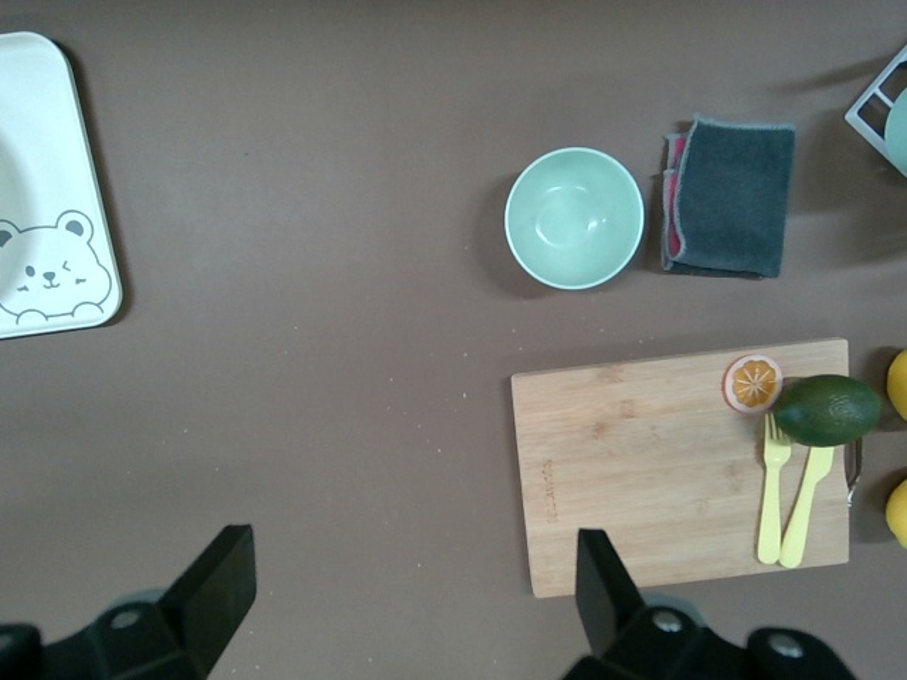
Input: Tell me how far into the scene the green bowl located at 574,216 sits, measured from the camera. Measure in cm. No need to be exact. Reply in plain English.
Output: Seen from the camera, the green bowl located at 574,216 lies at a depth of 50 cm.
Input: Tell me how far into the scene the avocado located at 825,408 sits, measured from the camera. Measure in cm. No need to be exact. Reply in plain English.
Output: Seen from the camera, the avocado located at 825,408 lies at a depth of 47 cm.
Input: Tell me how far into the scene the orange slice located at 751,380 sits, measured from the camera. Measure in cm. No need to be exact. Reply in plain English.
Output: Seen from the camera, the orange slice located at 751,380 lies at a depth of 52 cm.
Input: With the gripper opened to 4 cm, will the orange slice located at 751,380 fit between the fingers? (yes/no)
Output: No.
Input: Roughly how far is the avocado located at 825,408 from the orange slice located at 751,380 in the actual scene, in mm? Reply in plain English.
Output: The straight-line distance between the avocado located at 825,408 and the orange slice located at 751,380 is 67 mm.
